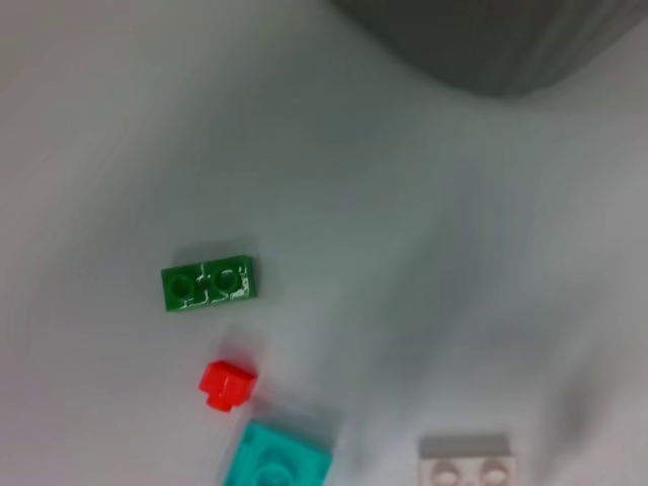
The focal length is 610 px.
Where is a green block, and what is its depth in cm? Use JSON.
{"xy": [208, 285], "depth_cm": 21.7}
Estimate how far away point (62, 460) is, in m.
0.23
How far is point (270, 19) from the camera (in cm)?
23.4
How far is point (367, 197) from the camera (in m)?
0.22
